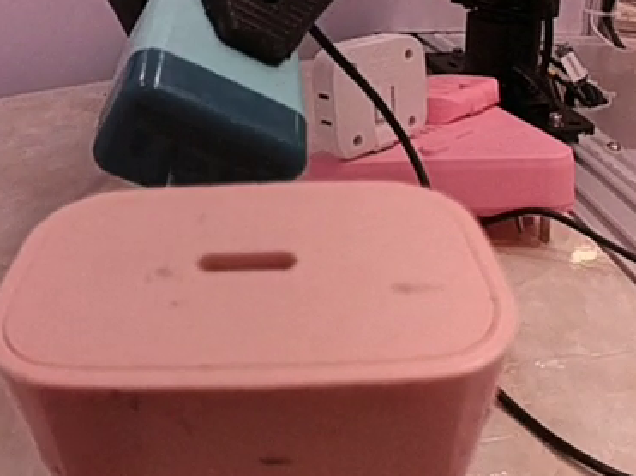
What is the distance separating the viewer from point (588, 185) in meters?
0.350

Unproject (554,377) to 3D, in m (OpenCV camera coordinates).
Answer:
(0.092, 0.052, 0.218)

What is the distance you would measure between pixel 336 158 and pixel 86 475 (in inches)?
10.17

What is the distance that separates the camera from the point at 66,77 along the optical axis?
0.606m

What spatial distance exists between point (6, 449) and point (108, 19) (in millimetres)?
512

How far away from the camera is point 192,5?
4.96 inches

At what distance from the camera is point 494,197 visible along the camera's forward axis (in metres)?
0.283

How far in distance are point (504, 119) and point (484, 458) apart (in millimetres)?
208

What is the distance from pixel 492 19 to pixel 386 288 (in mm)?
444

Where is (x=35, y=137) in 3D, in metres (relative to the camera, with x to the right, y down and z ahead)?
(-0.217, -0.080, 0.429)

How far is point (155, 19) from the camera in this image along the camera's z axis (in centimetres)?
11.8

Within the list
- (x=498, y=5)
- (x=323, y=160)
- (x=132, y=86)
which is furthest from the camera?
(x=498, y=5)

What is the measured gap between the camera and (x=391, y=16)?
66.7cm

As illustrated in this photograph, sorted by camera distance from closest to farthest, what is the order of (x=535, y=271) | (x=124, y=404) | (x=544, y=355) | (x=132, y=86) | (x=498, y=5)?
(x=124, y=404), (x=132, y=86), (x=544, y=355), (x=535, y=271), (x=498, y=5)

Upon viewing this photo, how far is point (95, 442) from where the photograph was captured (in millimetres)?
41

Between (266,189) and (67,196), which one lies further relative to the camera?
(67,196)

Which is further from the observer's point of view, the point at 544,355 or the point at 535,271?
the point at 535,271

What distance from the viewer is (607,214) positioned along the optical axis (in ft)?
1.055

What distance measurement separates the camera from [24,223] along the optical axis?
31.9 centimetres

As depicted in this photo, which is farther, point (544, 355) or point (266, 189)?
point (544, 355)

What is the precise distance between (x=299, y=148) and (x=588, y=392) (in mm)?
159

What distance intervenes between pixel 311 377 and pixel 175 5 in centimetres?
10.7

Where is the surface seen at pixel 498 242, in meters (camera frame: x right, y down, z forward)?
(0.091, 0.002, 0.297)
